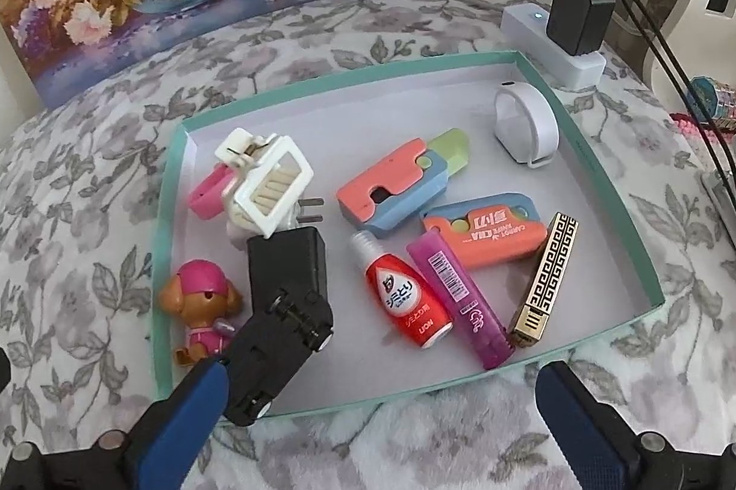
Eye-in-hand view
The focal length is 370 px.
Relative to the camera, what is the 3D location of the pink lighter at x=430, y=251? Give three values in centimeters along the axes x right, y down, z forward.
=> [2.7, -0.1, 18.9]
